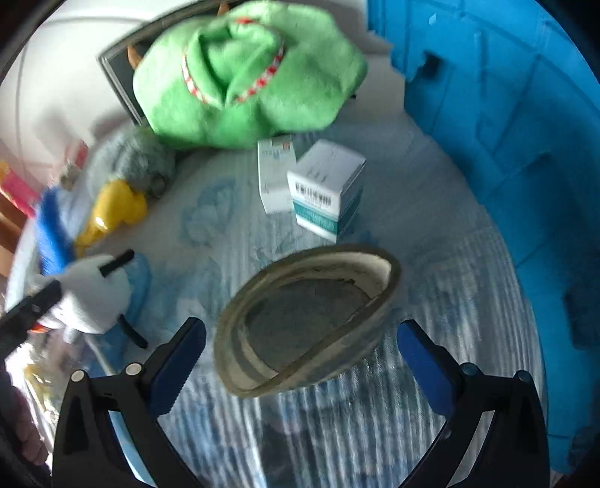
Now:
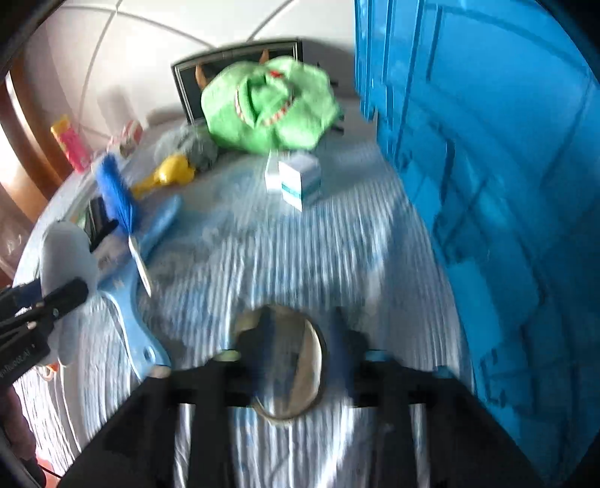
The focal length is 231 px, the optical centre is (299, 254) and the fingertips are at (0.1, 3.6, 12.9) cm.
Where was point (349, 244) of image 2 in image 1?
[419, 297]
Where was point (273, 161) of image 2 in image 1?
[268, 160]
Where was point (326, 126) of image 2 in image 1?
[349, 88]
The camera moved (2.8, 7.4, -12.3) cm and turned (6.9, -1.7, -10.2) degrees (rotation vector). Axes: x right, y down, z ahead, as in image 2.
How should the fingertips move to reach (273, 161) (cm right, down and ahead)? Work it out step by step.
In image 1: (268, 160)
Lens distortion: too large to triangulate
Depth ≈ 30.0 cm
Right of the camera ≈ -3.6 cm
Down from the camera ≈ -12.8 cm
Offset = (right, down, depth) − fingertips = (-3.6, -12.8, 30.0) − (0.1, 3.6, 12.9) = (-3.7, -16.4, 17.1) cm
Between the fingers? no
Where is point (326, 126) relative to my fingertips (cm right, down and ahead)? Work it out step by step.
In image 1: (349, 88)
Lens distortion: too large to triangulate
Depth ≈ 28.0 cm
Right of the camera ≈ 3.6 cm
Down from the camera ≈ -17.4 cm
Offset = (right, down, depth) − fingertips = (3.6, -17.4, 28.0) − (0.1, 3.6, 12.9) = (3.5, -21.0, 15.1) cm
Between the fingers? no
